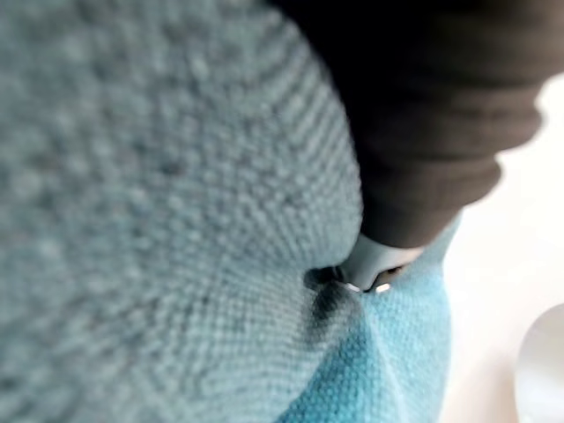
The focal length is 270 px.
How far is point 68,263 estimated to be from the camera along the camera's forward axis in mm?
45

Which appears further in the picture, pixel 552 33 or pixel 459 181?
pixel 459 181

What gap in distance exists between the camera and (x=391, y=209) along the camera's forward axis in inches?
2.77

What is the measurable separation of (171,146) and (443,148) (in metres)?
0.054

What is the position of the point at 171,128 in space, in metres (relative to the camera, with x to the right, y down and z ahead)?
(-0.020, -0.016, 0.046)

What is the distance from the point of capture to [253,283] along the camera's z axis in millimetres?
64

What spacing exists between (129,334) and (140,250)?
1.5cm

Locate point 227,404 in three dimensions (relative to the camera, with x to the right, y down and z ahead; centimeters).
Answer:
(-1.5, 4.3, 6.3)

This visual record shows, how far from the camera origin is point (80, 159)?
4.2cm

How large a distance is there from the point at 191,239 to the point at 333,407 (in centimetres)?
6.1

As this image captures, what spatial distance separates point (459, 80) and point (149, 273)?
0.217 feet

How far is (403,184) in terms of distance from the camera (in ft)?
0.212

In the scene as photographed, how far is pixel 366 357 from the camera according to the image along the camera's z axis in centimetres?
8.3

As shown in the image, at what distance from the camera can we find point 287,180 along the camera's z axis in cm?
5.6

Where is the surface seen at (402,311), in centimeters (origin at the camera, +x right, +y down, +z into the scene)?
(4.4, 3.7, 10.6)

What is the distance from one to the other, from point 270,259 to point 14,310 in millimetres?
45

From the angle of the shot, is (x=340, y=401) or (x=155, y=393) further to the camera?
(x=340, y=401)

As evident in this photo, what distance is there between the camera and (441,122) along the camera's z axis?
5.4 centimetres

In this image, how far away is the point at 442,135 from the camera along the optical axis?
0.056 metres

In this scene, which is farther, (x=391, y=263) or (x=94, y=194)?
(x=391, y=263)
